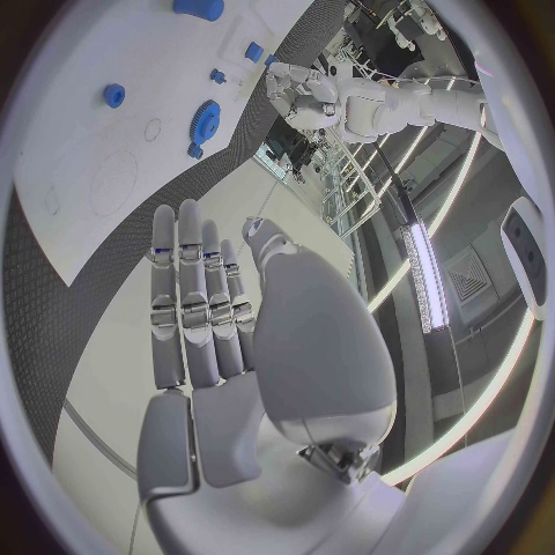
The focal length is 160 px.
Looking through the camera, the spot at (334, 238) is about 5 feet away.
The spot at (288, 209) sits deeper in the scene than the spot at (174, 180), by 4 feet.
distance from the spot at (174, 180) to the spot at (334, 238) is roughly 5 feet
The distance from the camera to the spot at (279, 138) is 6 feet.
